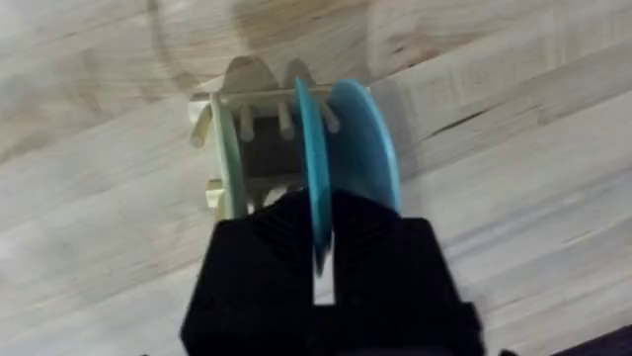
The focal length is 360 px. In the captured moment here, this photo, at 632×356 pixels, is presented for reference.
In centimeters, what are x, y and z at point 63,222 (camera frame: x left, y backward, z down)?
(19.9, -27.9, 3.9)

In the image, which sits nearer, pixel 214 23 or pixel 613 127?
pixel 214 23

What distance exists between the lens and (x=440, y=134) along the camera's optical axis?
29.6cm

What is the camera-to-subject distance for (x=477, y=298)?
1.255 ft

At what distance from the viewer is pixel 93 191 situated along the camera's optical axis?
273mm

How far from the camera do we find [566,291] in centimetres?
39.9

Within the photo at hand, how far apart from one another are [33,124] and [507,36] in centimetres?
34.3

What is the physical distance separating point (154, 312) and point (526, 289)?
37.8cm

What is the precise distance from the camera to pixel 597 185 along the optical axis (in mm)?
343

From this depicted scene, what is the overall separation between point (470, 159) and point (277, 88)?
0.174 metres

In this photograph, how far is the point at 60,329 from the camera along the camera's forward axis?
0.320 metres

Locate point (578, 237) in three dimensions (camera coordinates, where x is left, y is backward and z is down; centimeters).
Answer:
(-26.3, -36.8, 6.6)

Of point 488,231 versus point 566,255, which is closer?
point 488,231

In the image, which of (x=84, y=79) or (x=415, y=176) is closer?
(x=84, y=79)

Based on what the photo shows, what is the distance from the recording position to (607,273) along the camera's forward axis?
39.8 centimetres

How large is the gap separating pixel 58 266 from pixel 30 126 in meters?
0.119

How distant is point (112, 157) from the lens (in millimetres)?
264

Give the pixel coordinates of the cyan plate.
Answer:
[321,169]
